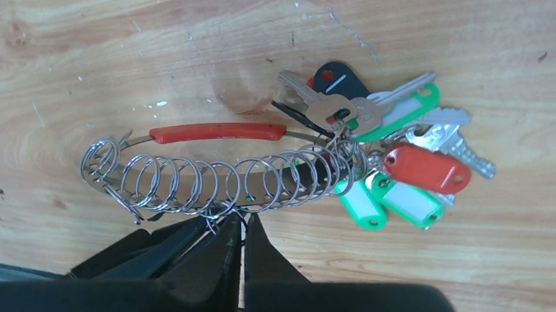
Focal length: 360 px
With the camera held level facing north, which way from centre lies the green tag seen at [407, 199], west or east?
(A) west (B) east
(B) east
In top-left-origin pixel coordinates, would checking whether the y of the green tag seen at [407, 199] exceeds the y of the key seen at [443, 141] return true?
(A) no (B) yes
(B) yes
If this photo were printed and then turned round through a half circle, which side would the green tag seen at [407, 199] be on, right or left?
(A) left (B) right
(A) left
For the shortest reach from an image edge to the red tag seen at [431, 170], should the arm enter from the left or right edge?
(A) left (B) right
(B) right
